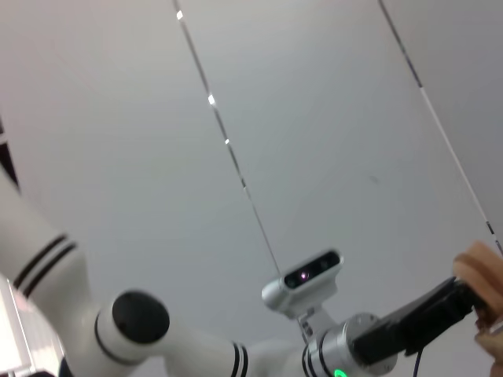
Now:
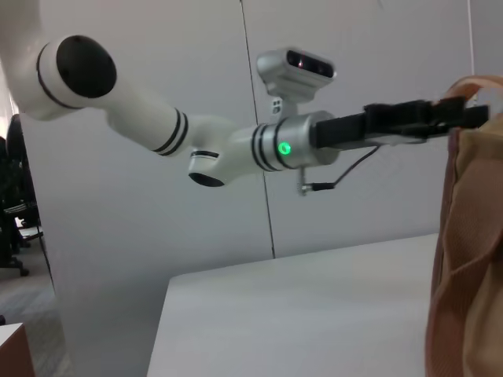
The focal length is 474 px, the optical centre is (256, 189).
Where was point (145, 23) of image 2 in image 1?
[173, 249]
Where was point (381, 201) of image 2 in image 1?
[442, 362]
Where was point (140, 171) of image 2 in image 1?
out of view
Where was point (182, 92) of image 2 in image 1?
[217, 301]
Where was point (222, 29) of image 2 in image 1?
[240, 236]
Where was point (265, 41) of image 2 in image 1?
[281, 235]
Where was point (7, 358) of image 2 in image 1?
out of view
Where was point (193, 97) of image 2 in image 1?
[228, 304]
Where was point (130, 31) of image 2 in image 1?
[161, 259]
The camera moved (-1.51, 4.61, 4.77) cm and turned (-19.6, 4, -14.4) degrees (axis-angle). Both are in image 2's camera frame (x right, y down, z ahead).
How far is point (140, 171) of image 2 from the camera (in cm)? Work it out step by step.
In image 1: out of view, so can't triangulate
Depth by eye ~ 84.8 cm
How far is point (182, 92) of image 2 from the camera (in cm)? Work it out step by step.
In image 1: (217, 301)
Lens distortion: small
Without the rotation = (217, 301) rotated by (19.6, -4, 14.4) degrees = (178, 121)
Parallax in y = 121 - 92 = 29 px
Pixels from centre = 121 - 189 = -68 px
Depth = (focal length * move down - pixels from centre * move ahead) / parallax = (474 * 4.61 - (-68) * 4.77) / 29 = (2185.14 - (-324.36)) / 29 = 2509.5 / 29 = 86.5 cm
